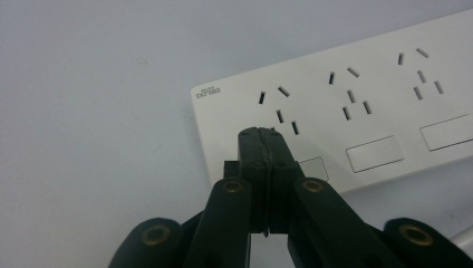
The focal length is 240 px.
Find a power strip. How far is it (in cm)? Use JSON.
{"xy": [357, 106], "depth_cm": 14.3}
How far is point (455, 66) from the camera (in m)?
0.14
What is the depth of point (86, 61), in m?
0.19
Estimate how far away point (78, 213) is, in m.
0.16
